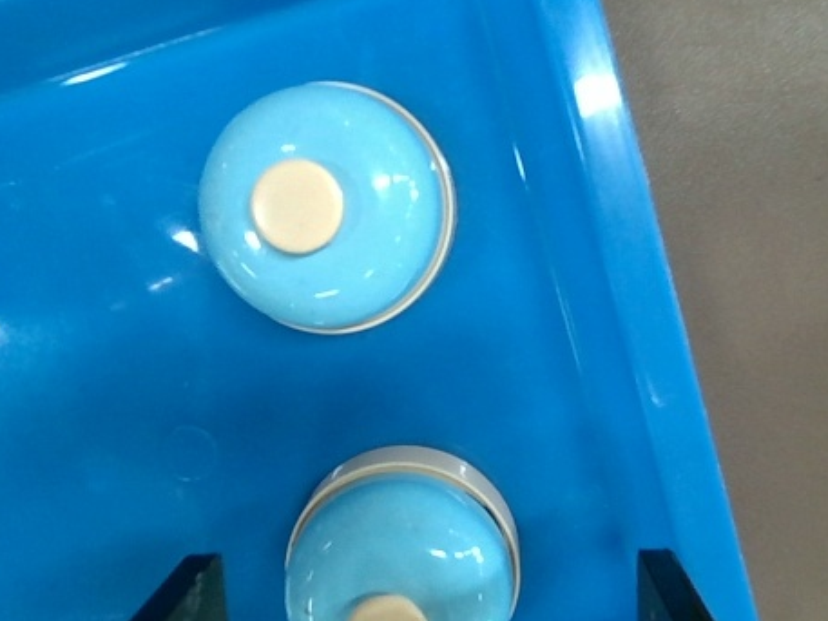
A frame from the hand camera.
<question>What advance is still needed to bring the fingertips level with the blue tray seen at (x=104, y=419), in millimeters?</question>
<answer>approx. 40 millimeters</answer>
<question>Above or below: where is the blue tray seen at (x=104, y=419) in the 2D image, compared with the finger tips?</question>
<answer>above</answer>
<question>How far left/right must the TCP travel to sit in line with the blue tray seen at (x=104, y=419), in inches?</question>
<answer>left 3.8 inches</answer>
